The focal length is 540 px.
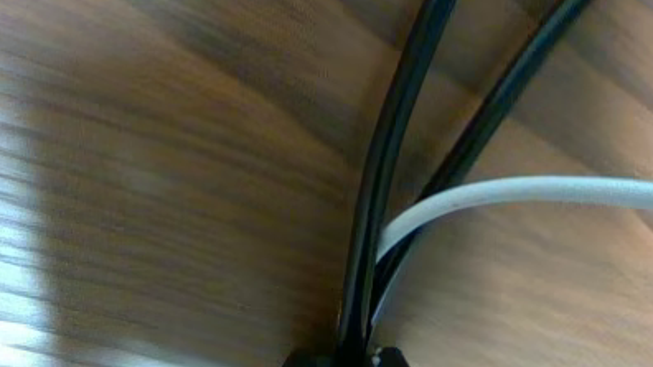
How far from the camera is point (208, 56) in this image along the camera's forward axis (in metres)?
0.079

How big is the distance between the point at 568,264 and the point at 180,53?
0.264 feet

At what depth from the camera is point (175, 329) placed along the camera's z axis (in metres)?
0.090

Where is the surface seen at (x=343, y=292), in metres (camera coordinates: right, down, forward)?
(0.003, 0.019, 0.093)

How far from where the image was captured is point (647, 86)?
9.6 centimetres

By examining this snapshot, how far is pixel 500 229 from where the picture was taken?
97 millimetres

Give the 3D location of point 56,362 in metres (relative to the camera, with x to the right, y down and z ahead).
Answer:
(-0.043, 0.029, 0.087)

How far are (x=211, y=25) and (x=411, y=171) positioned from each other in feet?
0.129

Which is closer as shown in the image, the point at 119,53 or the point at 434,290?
the point at 119,53

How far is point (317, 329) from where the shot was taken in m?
0.095

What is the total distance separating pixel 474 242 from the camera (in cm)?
9.7

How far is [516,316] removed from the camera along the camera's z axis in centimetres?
10.4

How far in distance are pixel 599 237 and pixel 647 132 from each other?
0.022 meters

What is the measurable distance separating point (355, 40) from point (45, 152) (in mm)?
49

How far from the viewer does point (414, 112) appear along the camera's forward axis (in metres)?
0.088

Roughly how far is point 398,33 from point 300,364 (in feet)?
0.179

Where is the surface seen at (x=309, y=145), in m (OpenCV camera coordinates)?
(-0.003, -0.006, 0.086)

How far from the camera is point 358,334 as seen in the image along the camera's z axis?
0.093 metres

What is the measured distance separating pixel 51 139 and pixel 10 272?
0.022 meters
